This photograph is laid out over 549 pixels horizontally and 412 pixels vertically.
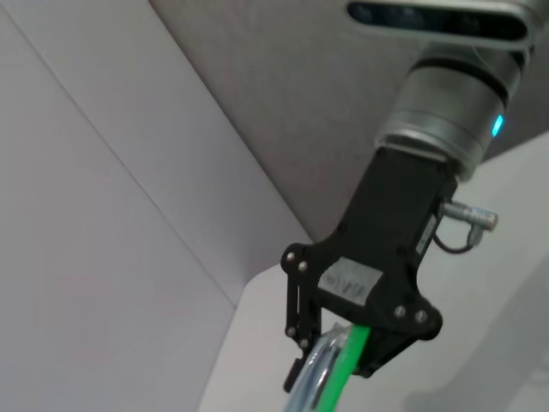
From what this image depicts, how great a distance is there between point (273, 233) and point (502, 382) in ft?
1.94

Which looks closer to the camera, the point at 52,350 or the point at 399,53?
the point at 52,350

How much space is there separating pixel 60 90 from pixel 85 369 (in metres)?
0.32

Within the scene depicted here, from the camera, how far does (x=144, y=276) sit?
0.61 metres

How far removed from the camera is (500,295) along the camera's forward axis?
0.44 m

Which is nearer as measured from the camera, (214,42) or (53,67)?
(53,67)

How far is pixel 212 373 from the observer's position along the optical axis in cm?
62.5

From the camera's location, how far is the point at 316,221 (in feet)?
3.52

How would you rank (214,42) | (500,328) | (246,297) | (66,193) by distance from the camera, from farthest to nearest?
1. (214,42)
2. (246,297)
3. (66,193)
4. (500,328)

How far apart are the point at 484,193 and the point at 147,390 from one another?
0.42 meters

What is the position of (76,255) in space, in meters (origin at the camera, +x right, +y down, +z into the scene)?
(-0.197, 0.048, 0.540)

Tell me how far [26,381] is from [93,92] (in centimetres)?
37.0

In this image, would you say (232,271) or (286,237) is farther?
(286,237)

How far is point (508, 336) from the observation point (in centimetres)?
39.8

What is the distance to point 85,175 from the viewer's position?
59.5 centimetres

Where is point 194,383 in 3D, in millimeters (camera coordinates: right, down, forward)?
(-85, 201, 603)

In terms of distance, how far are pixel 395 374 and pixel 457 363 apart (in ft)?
0.18

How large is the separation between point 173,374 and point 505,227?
1.246ft

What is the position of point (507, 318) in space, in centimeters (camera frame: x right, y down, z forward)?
(18.7, 8.7, 41.3)

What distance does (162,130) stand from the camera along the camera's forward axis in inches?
30.10

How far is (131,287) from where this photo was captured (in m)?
0.58

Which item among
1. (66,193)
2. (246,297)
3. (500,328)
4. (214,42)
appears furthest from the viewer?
(214,42)

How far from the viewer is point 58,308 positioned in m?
0.50
